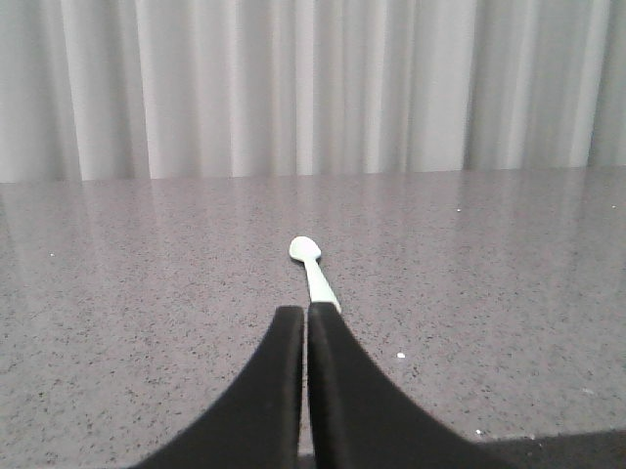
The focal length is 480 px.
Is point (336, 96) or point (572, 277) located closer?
point (572, 277)

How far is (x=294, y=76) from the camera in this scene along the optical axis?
0.839m

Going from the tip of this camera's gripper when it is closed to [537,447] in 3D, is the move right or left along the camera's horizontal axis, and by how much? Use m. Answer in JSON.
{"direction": "right", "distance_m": 0.129}

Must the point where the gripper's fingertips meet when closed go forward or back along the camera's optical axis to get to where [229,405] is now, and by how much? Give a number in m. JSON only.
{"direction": "back", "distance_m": 0.046}

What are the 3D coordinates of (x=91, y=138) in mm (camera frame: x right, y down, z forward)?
(-358, -127, 827)

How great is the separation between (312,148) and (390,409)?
79.9 cm

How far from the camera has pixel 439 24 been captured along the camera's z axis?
32.85 inches

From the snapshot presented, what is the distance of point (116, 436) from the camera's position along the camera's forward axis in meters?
0.269

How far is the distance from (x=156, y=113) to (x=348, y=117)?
1.107ft

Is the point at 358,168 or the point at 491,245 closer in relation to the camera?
the point at 491,245

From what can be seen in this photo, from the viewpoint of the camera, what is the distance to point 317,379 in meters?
0.095

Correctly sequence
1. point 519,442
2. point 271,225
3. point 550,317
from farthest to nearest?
point 271,225
point 550,317
point 519,442

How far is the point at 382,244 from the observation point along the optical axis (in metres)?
0.537

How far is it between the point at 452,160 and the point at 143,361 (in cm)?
70.2

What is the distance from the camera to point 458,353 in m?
0.342

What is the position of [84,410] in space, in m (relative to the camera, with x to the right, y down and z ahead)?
(-0.128, 0.117, 0.288)

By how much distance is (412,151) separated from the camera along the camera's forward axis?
2.989ft

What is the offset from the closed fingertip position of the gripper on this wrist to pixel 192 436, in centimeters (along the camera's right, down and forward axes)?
(-1.5, 0.0, -5.4)

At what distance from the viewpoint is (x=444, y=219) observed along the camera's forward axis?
2.033 ft

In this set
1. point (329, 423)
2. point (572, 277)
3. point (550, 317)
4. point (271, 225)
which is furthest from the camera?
point (271, 225)

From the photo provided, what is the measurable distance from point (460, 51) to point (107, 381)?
0.758m

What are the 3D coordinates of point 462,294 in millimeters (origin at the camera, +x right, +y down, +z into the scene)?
(139, 71, 424)

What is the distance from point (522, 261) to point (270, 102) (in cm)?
52.8

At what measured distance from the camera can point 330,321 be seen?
104 mm

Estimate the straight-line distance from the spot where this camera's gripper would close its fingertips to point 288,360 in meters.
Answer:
0.032

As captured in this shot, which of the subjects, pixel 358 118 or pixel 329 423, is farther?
pixel 358 118

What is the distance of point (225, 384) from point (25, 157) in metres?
0.709
